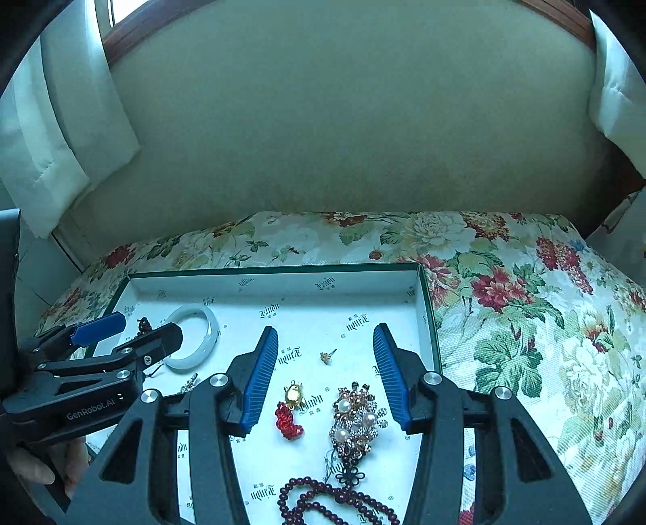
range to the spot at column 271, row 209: 36.3 centimeters
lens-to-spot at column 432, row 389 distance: 6.8 centimeters
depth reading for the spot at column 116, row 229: 38.3 centimeters
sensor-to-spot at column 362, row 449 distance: 12.2 centimeters
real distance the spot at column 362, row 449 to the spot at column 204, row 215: 38.9 centimeters
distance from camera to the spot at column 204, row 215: 36.8 centimeters
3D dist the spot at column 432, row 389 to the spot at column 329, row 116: 31.0 centimeters
